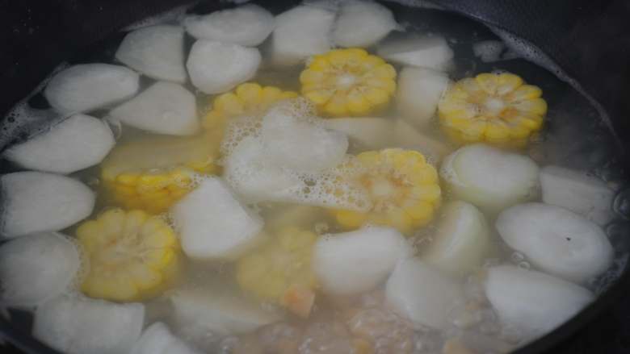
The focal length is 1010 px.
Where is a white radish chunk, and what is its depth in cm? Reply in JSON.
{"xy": [556, 240], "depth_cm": 41.5}
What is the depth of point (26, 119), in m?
0.482
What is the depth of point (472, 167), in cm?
43.9
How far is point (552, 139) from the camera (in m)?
0.463
